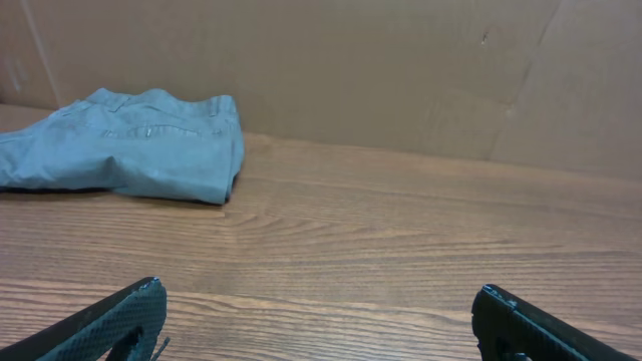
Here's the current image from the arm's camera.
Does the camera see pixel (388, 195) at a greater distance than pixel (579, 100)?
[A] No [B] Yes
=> [A] No
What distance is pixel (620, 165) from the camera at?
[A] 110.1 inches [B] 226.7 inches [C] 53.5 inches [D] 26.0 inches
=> [D] 26.0 inches
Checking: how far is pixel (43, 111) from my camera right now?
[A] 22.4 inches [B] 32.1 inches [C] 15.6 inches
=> [A] 22.4 inches
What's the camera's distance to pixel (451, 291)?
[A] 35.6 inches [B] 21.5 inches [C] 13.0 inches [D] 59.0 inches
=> [C] 13.0 inches
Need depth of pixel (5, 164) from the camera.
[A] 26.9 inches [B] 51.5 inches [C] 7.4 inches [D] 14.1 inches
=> [D] 14.1 inches
